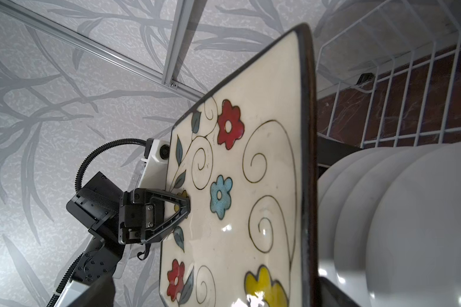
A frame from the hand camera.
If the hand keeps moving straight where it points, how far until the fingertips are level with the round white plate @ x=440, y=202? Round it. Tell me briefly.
Still 2 in.

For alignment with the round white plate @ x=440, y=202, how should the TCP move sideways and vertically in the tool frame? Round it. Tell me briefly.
7 in right and 0 in up, roughly.

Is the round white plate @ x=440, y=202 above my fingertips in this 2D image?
Yes.

